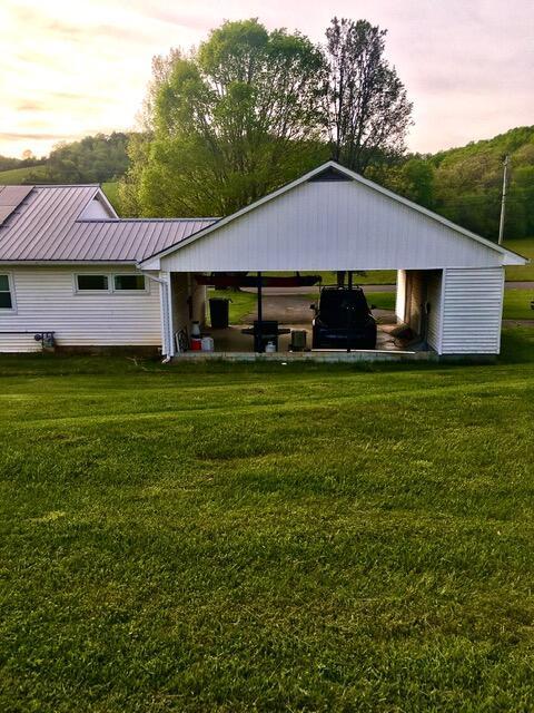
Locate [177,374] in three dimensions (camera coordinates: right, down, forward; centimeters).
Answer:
(-203, 42, 1250)

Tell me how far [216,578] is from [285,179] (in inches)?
1090

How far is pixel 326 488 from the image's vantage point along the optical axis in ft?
17.7

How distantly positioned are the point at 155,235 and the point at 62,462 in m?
10.9

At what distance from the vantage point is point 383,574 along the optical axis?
404cm

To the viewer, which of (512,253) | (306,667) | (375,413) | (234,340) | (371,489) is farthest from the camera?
(234,340)

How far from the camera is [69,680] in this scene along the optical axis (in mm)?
3133

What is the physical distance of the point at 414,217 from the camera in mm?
13258

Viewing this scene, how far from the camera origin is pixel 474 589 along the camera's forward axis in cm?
389

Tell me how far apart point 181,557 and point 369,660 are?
163cm

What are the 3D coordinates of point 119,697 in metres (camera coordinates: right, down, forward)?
(-0.81, 1.86, 3.01)

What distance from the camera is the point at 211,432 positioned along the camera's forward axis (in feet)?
22.5

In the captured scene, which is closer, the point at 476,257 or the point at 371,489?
the point at 371,489

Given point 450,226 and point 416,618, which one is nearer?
point 416,618

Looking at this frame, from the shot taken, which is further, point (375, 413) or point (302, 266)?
point (302, 266)

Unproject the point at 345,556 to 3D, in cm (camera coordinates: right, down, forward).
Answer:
(61, 154, 426)

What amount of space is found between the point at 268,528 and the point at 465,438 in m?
3.26

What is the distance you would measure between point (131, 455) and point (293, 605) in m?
3.08

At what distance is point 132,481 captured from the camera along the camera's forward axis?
559 centimetres

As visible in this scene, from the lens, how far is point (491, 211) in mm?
58094

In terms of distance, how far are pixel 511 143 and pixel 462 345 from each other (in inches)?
2335

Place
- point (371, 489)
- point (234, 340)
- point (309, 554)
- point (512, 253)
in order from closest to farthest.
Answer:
point (309, 554) → point (371, 489) → point (512, 253) → point (234, 340)

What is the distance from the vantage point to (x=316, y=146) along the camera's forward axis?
3073 centimetres
